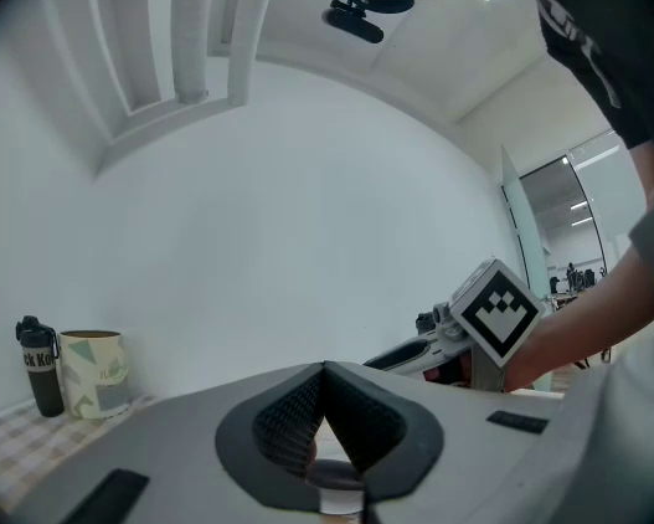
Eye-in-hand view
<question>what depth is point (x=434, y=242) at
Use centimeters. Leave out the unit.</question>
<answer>85.1</answer>
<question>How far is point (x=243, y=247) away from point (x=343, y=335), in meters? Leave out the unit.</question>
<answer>0.413</answer>
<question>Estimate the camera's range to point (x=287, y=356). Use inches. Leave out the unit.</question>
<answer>19.8</answer>
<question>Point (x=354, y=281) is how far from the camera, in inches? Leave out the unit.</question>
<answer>25.1</answer>
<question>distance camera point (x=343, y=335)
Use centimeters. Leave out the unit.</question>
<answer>58.4</answer>
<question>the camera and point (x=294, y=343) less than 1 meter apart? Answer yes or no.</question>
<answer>Yes.</answer>
